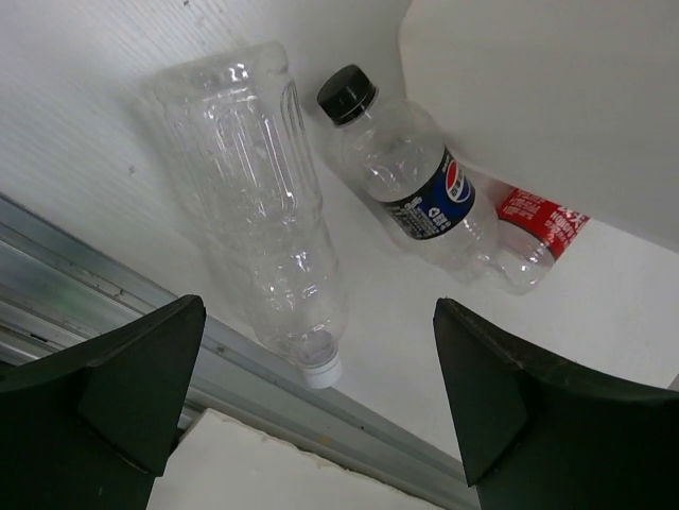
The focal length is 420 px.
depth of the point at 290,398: 33.1 cm
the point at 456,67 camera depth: 22.0 cm
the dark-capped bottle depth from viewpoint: 24.1 cm
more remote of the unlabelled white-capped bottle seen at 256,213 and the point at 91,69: the unlabelled white-capped bottle seen at 256,213
